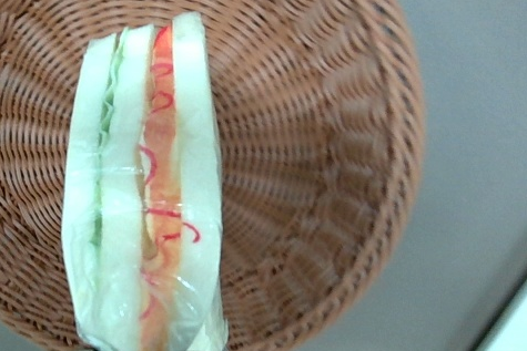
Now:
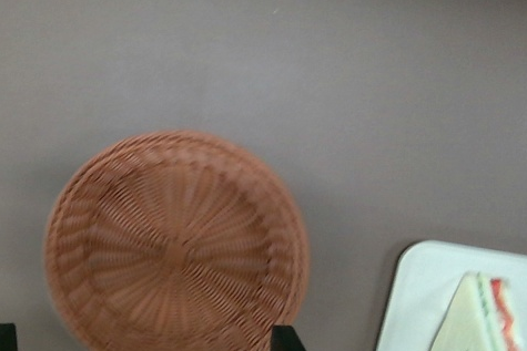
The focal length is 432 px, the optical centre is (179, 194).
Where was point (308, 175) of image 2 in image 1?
[442, 35]
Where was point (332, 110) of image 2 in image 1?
out of view
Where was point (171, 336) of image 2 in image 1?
hidden
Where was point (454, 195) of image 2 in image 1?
out of view
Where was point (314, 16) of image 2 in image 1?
out of view
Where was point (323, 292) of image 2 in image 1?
[401, 262]
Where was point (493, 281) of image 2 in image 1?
out of view
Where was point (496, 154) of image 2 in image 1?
out of view
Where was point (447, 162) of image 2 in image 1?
out of view
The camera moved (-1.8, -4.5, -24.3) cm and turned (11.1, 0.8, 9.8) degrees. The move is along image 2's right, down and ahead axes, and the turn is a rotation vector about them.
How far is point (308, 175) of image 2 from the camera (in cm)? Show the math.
Same point in image 1: (442, 35)
Lens distortion: small
With the camera's turn undone = (442, 35) rotated by (-11.1, -0.8, -9.8) degrees = (397, 87)
Shift in x = 397 - 308 = 89 px
Pixels from centre = 397 - 179 = 218 px
Depth = (focal length · move right - pixels from centre · move ahead) / shift = (432 · (-1.8) - 218 · (-24.3)) / 89 = (-777.6 - (-5297.4)) / 89 = 4519.8 / 89 = 50.8 cm
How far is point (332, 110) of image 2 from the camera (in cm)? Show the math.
Same point in image 1: out of view, so can't triangulate
Depth ≈ 49.5 cm
